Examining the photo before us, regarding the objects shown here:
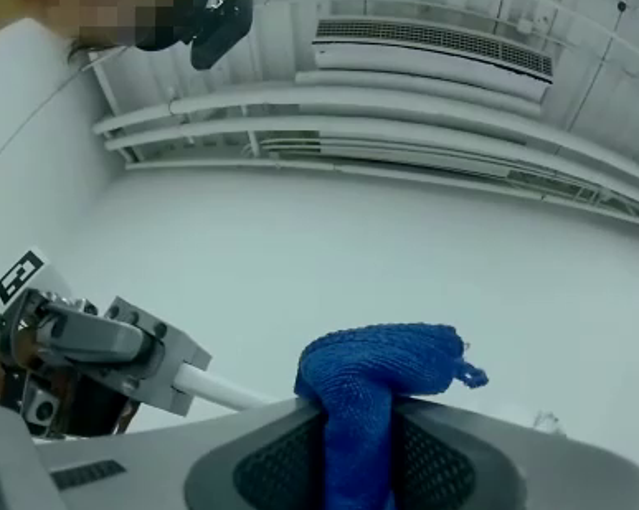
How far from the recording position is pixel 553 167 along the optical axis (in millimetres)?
1048

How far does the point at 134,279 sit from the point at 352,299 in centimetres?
123.1

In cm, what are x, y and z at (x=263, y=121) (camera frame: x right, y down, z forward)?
(-35.5, -80.7, 144.7)

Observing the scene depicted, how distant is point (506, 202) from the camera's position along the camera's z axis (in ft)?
4.410

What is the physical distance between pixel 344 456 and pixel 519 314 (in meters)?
1.225

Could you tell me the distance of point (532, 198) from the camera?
133.8 cm

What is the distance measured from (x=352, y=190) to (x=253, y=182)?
2.214ft

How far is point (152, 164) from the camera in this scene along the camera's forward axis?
195.9cm

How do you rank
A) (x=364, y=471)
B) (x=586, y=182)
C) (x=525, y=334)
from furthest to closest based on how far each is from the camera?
(x=586, y=182)
(x=525, y=334)
(x=364, y=471)

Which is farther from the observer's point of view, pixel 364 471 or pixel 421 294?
pixel 421 294

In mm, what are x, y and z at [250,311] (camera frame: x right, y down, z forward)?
(-310, 243, 1088)

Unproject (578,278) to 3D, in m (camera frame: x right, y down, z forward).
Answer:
(1.430, 0.100, 0.937)

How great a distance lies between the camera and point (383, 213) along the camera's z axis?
1359mm

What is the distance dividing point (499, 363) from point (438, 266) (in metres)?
0.526

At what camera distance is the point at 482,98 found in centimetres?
104.7

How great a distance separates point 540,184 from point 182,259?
7.683ft

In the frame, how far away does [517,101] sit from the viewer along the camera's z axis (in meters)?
0.980

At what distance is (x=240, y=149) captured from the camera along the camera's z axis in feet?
6.162

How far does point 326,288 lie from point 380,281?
0.249 meters

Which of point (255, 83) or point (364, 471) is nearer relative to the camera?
point (364, 471)

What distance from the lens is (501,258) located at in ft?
3.575

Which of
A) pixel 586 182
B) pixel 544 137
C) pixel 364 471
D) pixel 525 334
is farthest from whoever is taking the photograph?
pixel 586 182

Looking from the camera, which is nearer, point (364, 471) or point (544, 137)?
point (364, 471)
